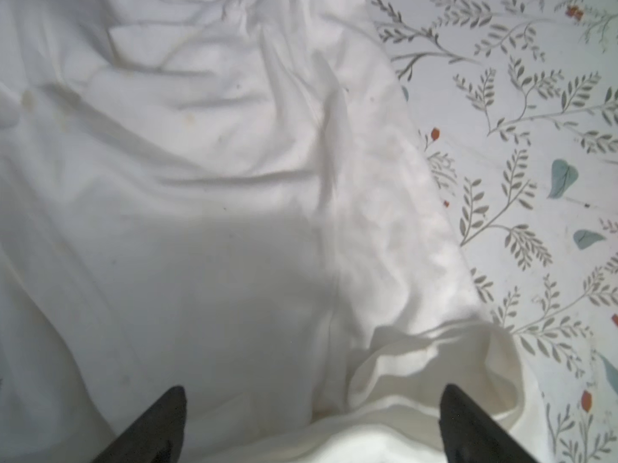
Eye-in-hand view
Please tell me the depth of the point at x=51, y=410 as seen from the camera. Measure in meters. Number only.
0.112
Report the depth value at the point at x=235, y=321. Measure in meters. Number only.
0.130
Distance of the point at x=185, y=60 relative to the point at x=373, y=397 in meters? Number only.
0.199
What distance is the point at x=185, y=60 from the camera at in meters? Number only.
0.174
